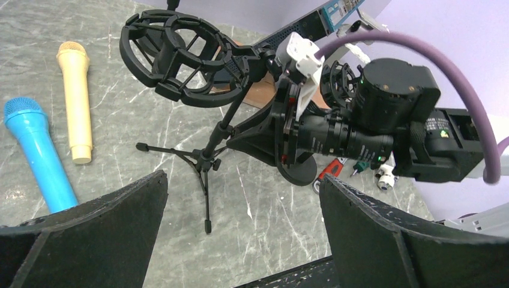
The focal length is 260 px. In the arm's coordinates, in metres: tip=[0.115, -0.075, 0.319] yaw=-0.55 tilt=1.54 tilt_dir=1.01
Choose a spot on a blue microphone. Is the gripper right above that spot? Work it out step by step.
Blue microphone: pixel (25, 119)
Going straight down, the gripper lands at: (152, 273)
Gap right in the image ≈ -0.225 m
Gap up in the image ≈ 0.170 m
Image right, in the arm's axes = (cos(yaw), sin(yaw)) = (cos(-0.55), sin(-0.55)) = (0.853, -0.523)
Image up, in the arm's axes = (-sin(yaw), cos(yaw)) = (0.523, 0.853)
Move = gap right · image right + gap up · image up = -0.225 · (0.853, -0.523) + 0.170 · (0.523, 0.853) = (-0.103, 0.263) m
New position = tip + move = (0.115, -0.075) + (-0.103, 0.263) = (0.012, 0.188) m
Distance to move = √((-0.103)² + 0.263²) = 0.282 m
Lined up (within 0.02 m)? 0.282 ≥ 0.02, so no
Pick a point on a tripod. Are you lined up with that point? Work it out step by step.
Tripod: pixel (204, 156)
Going straight down, the gripper lands at: (152, 273)
Gap right in the image ≈ 0.032 m
Gap up in the image ≈ 0.172 m
Image right, in the arm's axes = (cos(yaw), sin(yaw)) = (cos(-0.55), sin(-0.55)) = (0.853, -0.523)
Image up, in the arm's axes = (-sin(yaw), cos(yaw)) = (0.523, 0.853)
Move = gap right · image right + gap up · image up = 0.032 · (0.853, -0.523) + 0.172 · (0.523, 0.853) = (0.117, 0.130) m
New position = tip + move = (0.115, -0.075) + (0.117, 0.130) = (0.232, 0.055) m
Distance to move = √(0.117² + 0.130²) = 0.175 m
Lined up (within 0.02 m)? 0.175 ≥ 0.02, so no
